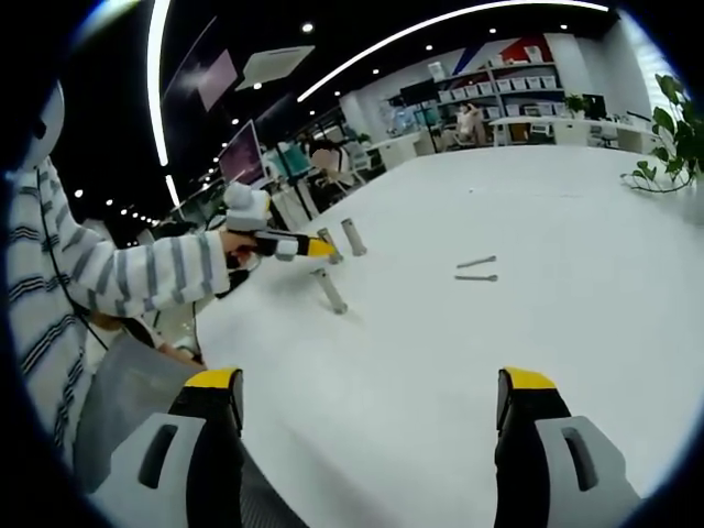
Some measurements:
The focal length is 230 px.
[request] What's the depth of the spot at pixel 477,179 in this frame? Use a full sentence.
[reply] The spot at pixel 477,179 appears at a camera distance of 51.1 cm.
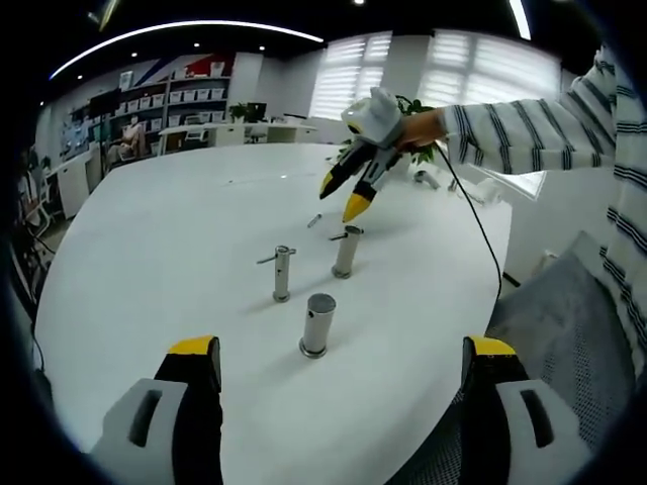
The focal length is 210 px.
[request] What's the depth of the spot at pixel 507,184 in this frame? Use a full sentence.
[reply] The spot at pixel 507,184 appears at a camera distance of 163.6 cm.
